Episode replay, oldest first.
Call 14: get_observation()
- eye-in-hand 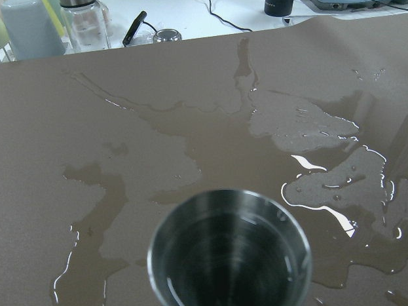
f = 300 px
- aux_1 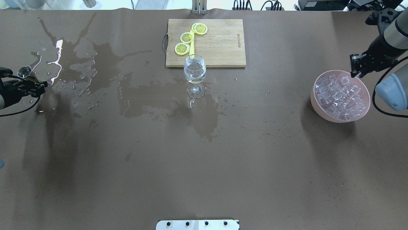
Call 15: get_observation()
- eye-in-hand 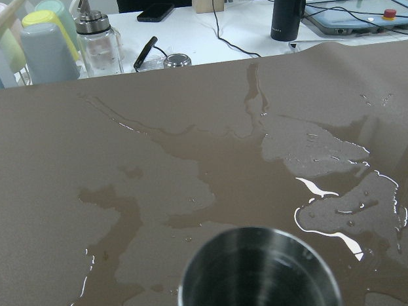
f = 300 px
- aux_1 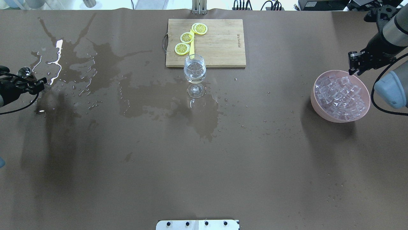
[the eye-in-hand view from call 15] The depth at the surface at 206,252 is 10.4 cm.
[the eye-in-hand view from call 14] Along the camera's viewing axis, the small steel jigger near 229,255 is 11.8 cm out.
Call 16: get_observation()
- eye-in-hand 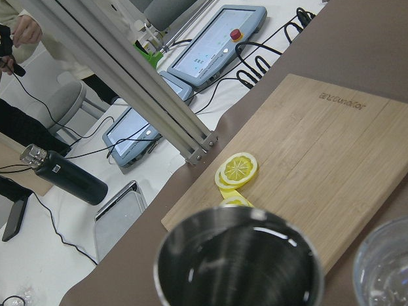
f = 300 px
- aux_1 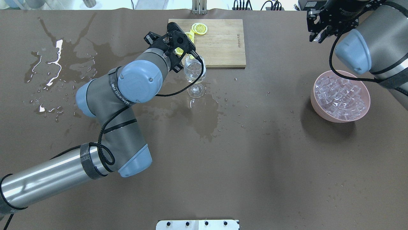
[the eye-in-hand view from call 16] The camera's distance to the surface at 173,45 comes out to 111.7 cm.
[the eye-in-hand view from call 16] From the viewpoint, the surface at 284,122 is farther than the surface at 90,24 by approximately 9.5 cm.
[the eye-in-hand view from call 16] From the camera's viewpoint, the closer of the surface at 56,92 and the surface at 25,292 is the surface at 25,292.
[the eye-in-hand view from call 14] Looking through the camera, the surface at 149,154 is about 28.5 cm away.
